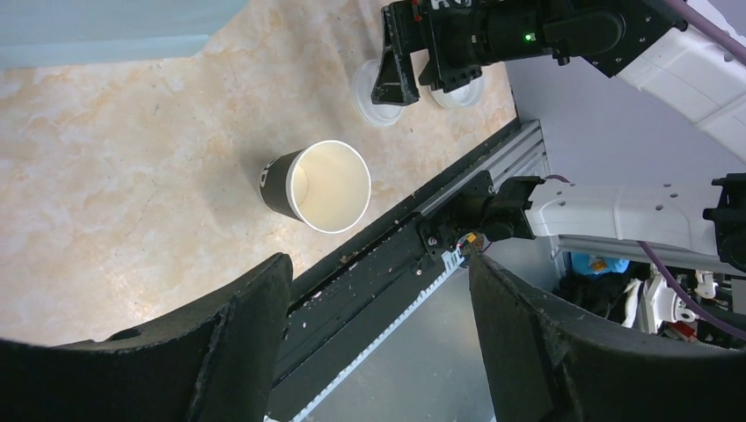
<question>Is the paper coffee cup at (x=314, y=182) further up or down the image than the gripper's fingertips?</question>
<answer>The paper coffee cup at (x=314, y=182) is further up in the image.</answer>
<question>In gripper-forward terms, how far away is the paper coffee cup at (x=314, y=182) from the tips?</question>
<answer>23.3 cm ahead.</answer>
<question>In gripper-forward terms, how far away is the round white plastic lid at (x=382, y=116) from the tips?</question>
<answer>36.0 cm ahead.</answer>
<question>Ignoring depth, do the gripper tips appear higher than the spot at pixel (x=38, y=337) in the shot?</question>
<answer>Yes.</answer>
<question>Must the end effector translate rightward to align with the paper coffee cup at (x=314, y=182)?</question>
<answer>no</answer>
